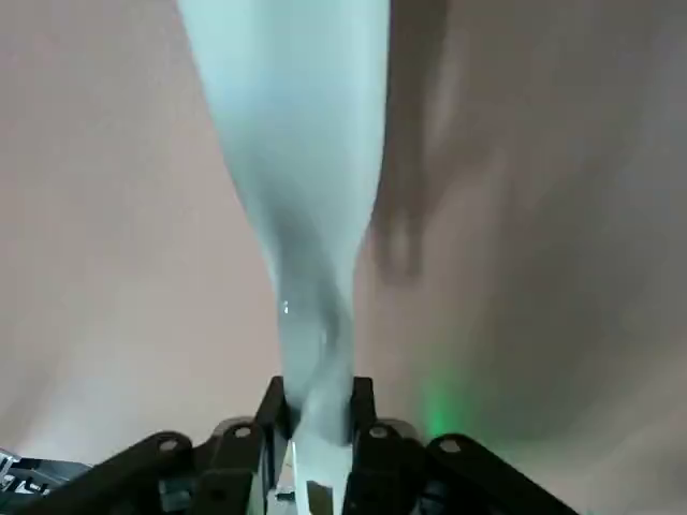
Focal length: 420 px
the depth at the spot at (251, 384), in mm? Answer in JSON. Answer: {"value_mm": 370}
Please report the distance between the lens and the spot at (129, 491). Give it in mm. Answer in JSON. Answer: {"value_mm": 90}
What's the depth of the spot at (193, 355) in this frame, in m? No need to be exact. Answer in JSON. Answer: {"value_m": 0.34}
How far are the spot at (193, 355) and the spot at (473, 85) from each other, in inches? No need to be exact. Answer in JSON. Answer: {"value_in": 11}
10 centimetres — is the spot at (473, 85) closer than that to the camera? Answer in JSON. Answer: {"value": false}
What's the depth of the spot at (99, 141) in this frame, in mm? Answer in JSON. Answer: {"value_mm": 187}
